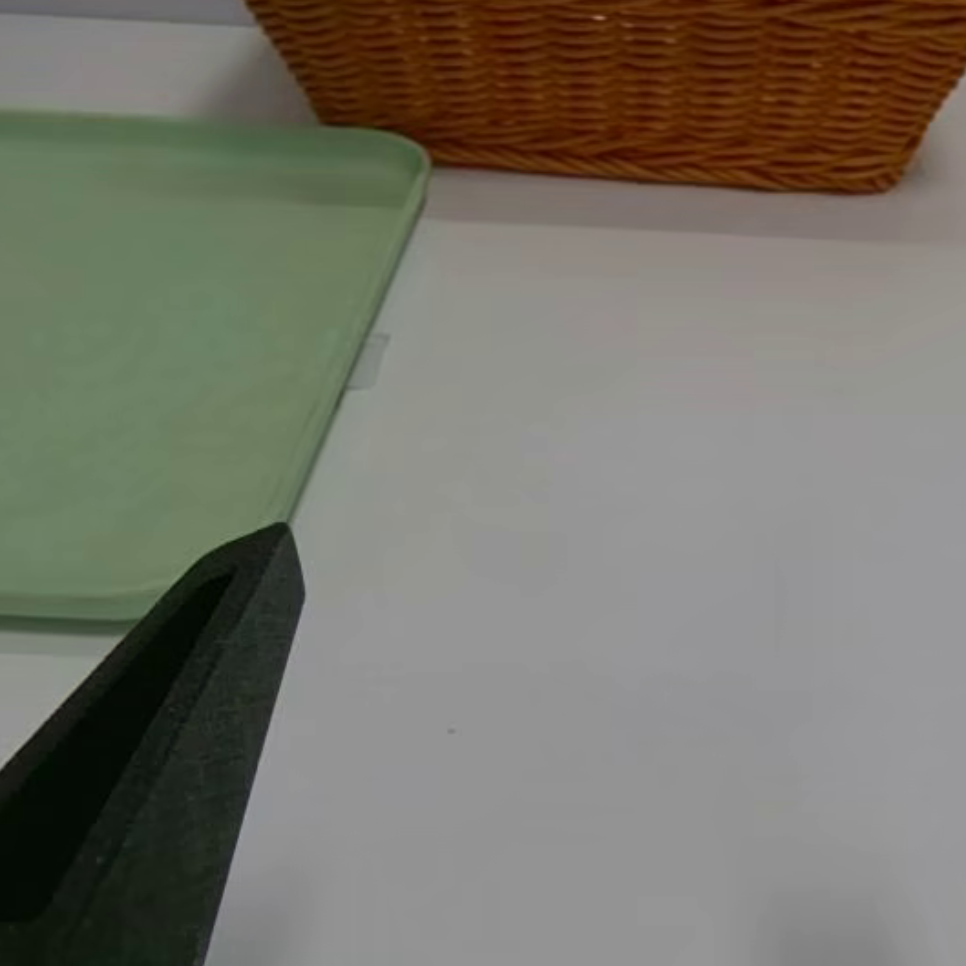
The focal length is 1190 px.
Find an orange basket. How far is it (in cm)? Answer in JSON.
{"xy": [755, 68], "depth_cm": 40.8}
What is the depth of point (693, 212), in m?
0.435
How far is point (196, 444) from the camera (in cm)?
31.1
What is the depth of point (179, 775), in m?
0.088
